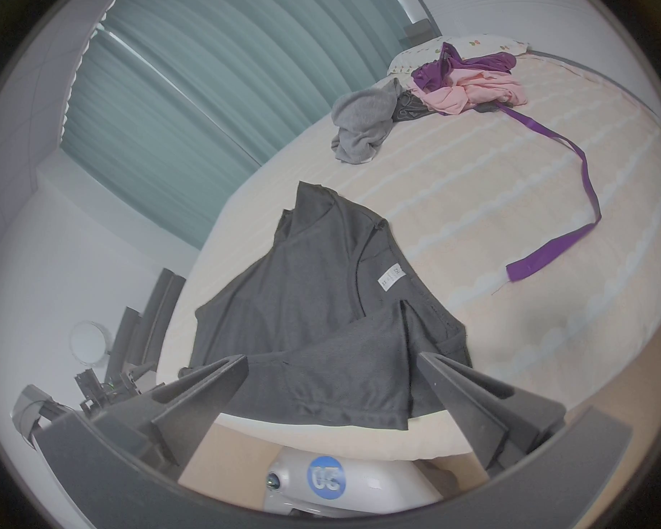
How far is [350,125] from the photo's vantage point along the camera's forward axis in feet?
1.148

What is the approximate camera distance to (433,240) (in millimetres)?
202

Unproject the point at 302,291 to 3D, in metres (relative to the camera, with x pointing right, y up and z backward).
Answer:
(-0.043, -0.042, -0.285)

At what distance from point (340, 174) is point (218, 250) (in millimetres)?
642

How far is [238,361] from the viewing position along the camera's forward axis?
3.17 inches

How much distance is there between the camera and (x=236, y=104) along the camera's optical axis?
1080 mm

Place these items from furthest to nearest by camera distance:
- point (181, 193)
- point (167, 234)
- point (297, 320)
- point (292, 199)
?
point (167, 234), point (181, 193), point (292, 199), point (297, 320)

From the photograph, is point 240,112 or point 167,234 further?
point 167,234

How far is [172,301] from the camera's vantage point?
69.78 inches

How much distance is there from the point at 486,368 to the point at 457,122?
1.371 feet

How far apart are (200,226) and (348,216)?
2469mm

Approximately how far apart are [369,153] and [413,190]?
170mm

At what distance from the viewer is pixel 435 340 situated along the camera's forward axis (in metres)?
0.149

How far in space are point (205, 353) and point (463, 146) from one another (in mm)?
686

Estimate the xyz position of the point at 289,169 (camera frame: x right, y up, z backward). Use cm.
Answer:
(-17.1, 39.6, -71.3)

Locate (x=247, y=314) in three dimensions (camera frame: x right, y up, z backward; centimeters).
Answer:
(-16.5, -10.0, -34.6)

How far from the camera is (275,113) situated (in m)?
1.191

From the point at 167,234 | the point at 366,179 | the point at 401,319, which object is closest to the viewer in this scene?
the point at 401,319

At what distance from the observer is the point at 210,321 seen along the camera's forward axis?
44.2 cm

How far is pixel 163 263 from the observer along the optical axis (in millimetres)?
1879

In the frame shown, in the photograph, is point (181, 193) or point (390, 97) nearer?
point (390, 97)

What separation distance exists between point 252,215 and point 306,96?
46.44 inches

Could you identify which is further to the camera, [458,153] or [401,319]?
[458,153]
